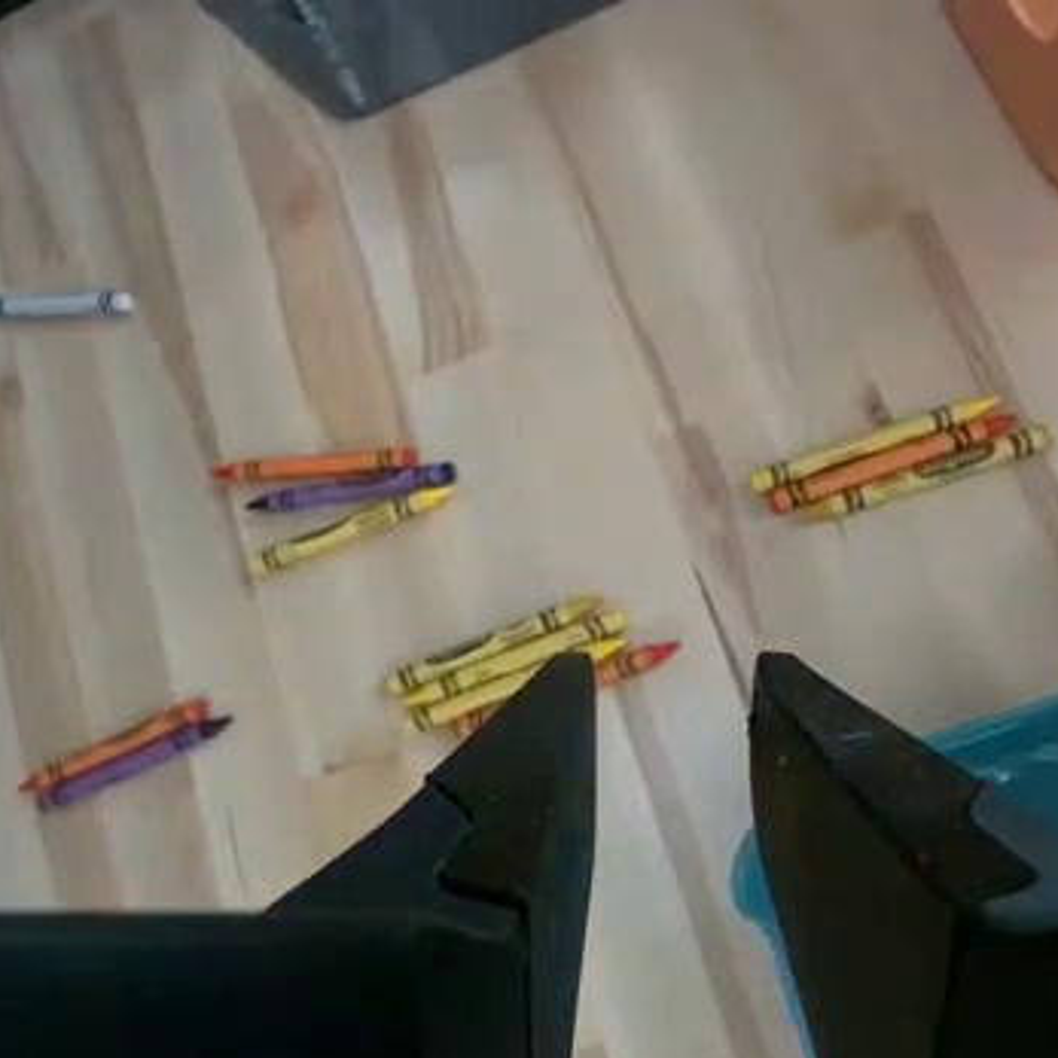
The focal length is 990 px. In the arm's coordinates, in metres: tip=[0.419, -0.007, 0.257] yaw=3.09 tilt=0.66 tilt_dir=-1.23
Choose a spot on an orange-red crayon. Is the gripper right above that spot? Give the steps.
Orange-red crayon: pixel (980, 431)
Going straight down, the gripper lands at: (835, 764)
Error right in the image ~ 0.057 m
Error up in the image ~ 0.115 m
Image right, in the arm's axes = (cos(yaw), sin(yaw)) = (cos(3.09), sin(3.09)) = (-0.999, 0.052)
Image up, in the arm's axes = (-sin(yaw), cos(yaw)) = (-0.052, -0.999)
Move = error right * image right + error up * image up = 0.057 * (-0.999, 0.052) + 0.115 * (-0.052, -0.999) = (-0.063, -0.112) m
New position = tip + move = (0.419, -0.007) + (-0.063, -0.112) = (0.356, -0.119) m
Distance to move = sqrt((-0.063)**2 + (-0.112)**2) = 0.129 m
Lined up (within 0.02 m)? 0.129 >= 0.02, so no
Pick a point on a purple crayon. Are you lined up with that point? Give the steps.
Purple crayon: pixel (391, 486)
Going straight down, the gripper lands at: (835, 764)
Error right in the image ~ -0.168 m
Error up in the image ~ 0.110 m
Image right, in the arm's axes = (cos(yaw), sin(yaw)) = (cos(3.09), sin(3.09)) = (-0.999, 0.052)
Image up, in the arm's axes = (-sin(yaw), cos(yaw)) = (-0.052, -0.999)
Move = error right * image right + error up * image up = -0.168 * (-0.999, 0.052) + 0.110 * (-0.052, -0.999) = (0.162, -0.119) m
New position = tip + move = (0.419, -0.007) + (0.162, -0.119) = (0.581, -0.126) m
Distance to move = sqrt(0.162**2 + (-0.119)**2) = 0.201 m
Lined up (within 0.02 m)? 0.201 >= 0.02, so no
